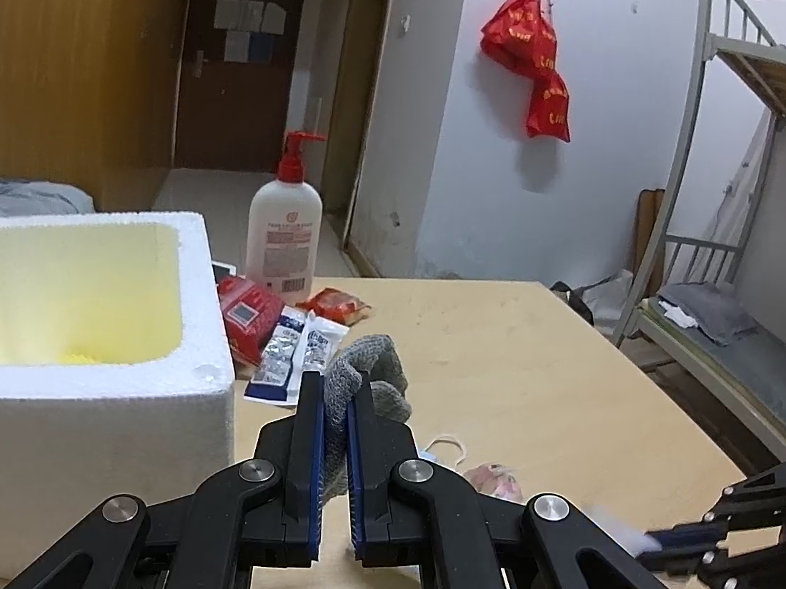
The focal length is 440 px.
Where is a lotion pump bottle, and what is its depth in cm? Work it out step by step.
Position in the image: (284, 231)
Opposite edges: (248, 211), (321, 220)
Apparent size = √((321 − 248)² + (220 − 211)²) = 74 px
Real size ≈ 7.9 cm
Distance = focal length × real size ÷ apparent size = 440 × 7.9 ÷ 74 = 47.0 cm
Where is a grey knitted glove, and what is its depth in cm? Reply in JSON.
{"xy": [374, 366], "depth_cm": 12.7}
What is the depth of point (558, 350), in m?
0.502
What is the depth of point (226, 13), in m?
3.393
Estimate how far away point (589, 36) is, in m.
1.520
